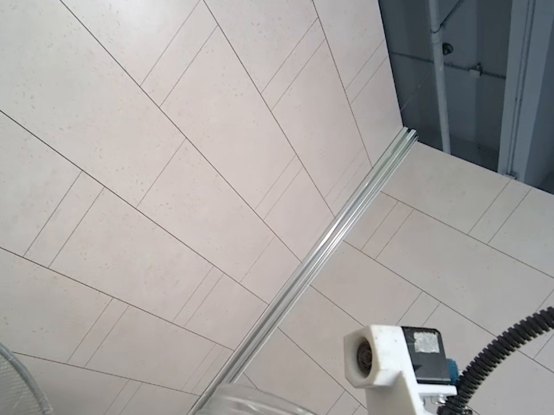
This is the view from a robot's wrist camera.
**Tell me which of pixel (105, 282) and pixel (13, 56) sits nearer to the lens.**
pixel (13, 56)

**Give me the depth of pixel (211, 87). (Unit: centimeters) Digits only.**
54.9

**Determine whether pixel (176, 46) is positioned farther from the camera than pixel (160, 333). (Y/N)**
N.

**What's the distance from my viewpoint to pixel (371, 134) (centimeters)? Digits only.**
87.9

